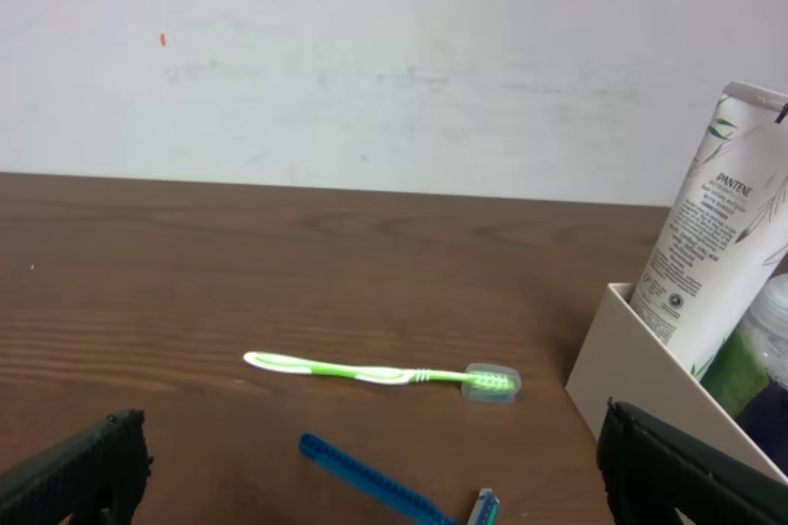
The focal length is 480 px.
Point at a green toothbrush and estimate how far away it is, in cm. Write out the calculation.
Pixel: (492, 384)
Edge pixels: (245, 360), (520, 385)
Span in the image = sqrt((520 - 245)**2 + (385 - 360)**2) = 276 px
Actual span ~ 19.2 cm
Depth = focal length * actual span / span in the image = 480 * 19.2 / 276 = 33.4 cm
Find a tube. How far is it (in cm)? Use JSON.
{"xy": [755, 187], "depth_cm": 21.4}
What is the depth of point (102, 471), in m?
0.080
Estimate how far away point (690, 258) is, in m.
0.239
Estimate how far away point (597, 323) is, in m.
0.299
